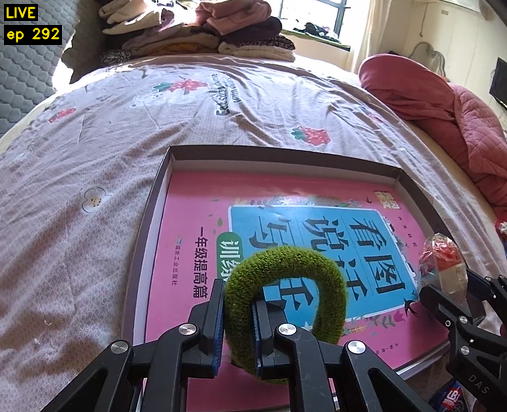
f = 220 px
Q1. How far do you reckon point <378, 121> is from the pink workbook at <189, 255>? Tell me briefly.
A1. Just about 55 centimetres.

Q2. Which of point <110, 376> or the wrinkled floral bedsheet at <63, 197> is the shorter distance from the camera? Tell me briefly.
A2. Point <110, 376> is in front.

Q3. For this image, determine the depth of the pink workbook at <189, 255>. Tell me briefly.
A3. Around 16 centimetres.

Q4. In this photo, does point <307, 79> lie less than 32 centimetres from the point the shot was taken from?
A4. No.

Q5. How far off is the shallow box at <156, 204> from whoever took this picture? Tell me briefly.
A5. 17 centimetres from the camera.

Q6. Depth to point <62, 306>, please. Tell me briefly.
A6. I'd estimate 10 centimetres.

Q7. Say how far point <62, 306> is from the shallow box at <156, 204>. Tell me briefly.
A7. Approximately 11 centimetres.

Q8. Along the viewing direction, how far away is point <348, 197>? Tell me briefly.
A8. That's 24 centimetres.

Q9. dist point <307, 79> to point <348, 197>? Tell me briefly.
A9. I get 53 centimetres.

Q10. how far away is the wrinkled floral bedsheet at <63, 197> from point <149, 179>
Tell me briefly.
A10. Somewhere around 10 centimetres.

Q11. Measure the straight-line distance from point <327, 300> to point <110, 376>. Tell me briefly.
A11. Best guess: 10 centimetres.

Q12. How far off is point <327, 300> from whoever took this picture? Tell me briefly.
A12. I'd say 11 centimetres.

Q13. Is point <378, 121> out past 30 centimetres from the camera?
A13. Yes.

